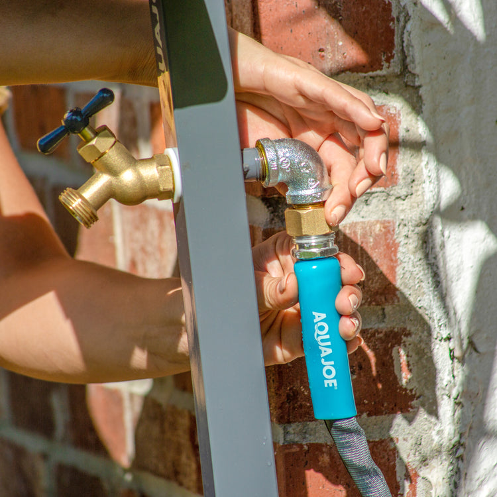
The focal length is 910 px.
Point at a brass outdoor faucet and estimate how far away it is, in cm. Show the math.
Location: (110, 165)
Edges: (57, 128), (175, 198)
Size in the image = √((175 - 57)² + (198 - 128)²) = 137 px
Real size ≈ 9.4 cm
Depth = focal length · real size / size in the image = 910 · 9.4 / 137 = 62.4 cm
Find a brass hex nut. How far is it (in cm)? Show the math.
Location: (306, 222)
Edges: (285, 220), (327, 224)
Size in the image = √((327 - 285)² + (224 - 220)²) = 42 px
Real size ≈ 3.1 cm
Depth = focal length · real size / size in the image = 910 · 3.1 / 42 = 67.2 cm
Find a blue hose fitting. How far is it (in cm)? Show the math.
Location: (323, 331)
Edges: (315, 238), (334, 418)
Size in the image = √((334 - 315)² + (418 - 238)²) = 181 px
Real size ≈ 13.1 cm
Depth = focal length · real size / size in the image = 910 · 13.1 / 181 = 65.9 cm
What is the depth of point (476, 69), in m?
0.800
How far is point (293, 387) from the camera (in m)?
0.828
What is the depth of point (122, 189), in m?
0.626
